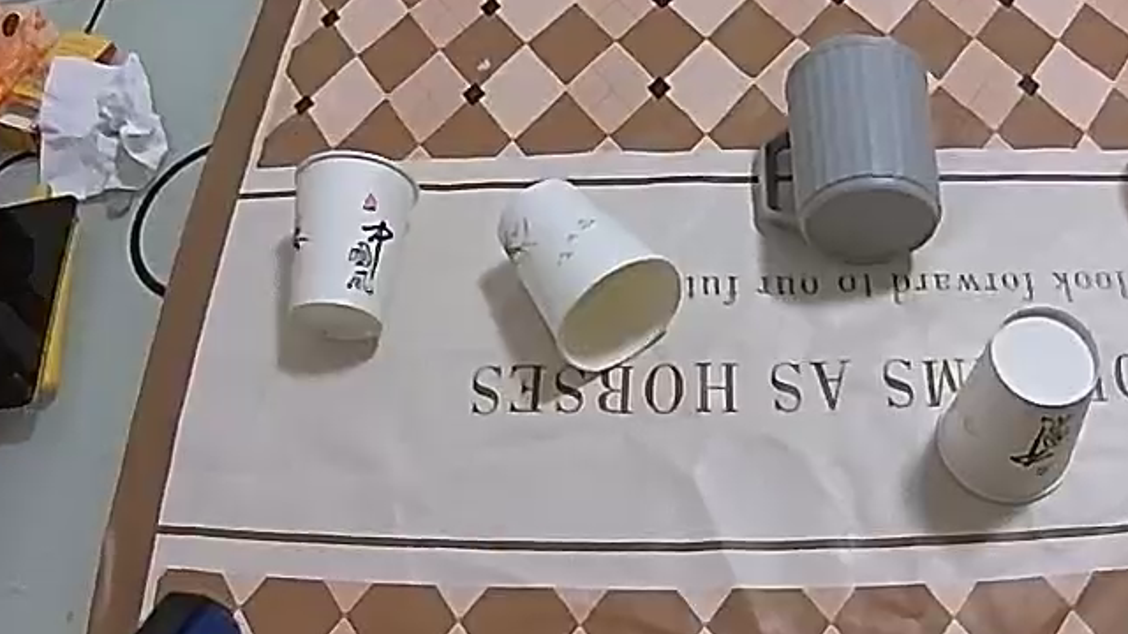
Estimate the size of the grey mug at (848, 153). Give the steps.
Real size ≈ 13.3 cm
Edges: (848, 34), (848, 265)
Size in the image = 265 - 34 = 231 px
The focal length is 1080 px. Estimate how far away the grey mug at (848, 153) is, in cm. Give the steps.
Distance = focal length * real size / size in the image = 1080 * 13.3 / 231 = 62.2 cm
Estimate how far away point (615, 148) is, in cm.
68.1
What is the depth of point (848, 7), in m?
0.743
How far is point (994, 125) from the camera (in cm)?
67.8
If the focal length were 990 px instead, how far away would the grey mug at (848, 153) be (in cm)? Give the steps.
Distance = focal length * real size / size in the image = 990 * 13.3 / 231 = 57.0 cm
